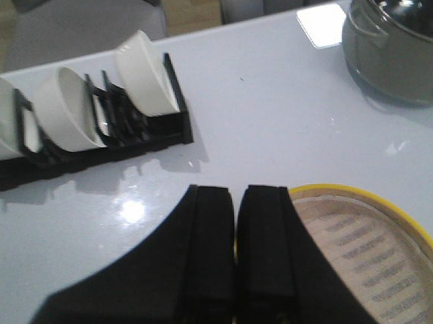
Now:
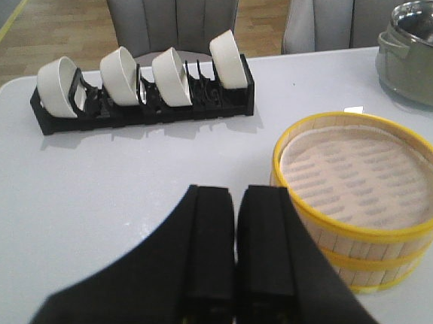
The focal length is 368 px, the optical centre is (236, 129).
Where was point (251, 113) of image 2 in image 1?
[191, 140]
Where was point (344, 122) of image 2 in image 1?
[315, 194]
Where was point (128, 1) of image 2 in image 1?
out of view
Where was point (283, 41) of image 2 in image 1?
[222, 0]
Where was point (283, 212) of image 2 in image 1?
on the gripper
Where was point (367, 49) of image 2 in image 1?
[328, 7]
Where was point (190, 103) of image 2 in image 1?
[103, 144]
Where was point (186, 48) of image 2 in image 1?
out of view
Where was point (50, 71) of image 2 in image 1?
out of view
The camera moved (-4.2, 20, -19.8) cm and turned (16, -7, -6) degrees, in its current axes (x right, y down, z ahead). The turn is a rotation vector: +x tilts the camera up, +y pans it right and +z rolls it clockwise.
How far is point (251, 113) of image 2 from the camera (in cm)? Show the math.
Match in image 1: (191, 140)
Lens distortion: small
Corrected for the turn = (191, 140) rotated by (-16, 7, 6) degrees = (229, 243)
Disparity in y = 243 - 113 = 130 px
Pixels from centre = 243 - 129 = 114 px
Depth = (focal length × move down - pixels from centre × move ahead) / disparity = (368 × 20 - 114 × (-19.8)) / 130 = (7360 - (-2257.2)) / 130 = 9617.2 / 130 = 74.0 cm
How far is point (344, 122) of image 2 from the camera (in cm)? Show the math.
Match in image 1: (315, 194)
Lens distortion: small
Corrected for the turn = (315, 194) rotated by (-16, 7, 6) degrees = (360, 325)
Disparity in y = 325 - 122 = 203 px
Pixels from centre = 325 - 129 = 196 px
Depth = (focal length × move down - pixels from centre × move ahead) / disparity = (368 × 20 - 196 × (-19.8)) / 203 = (7360 - (-3880.8)) / 203 = 11240.8 / 203 = 55.4 cm
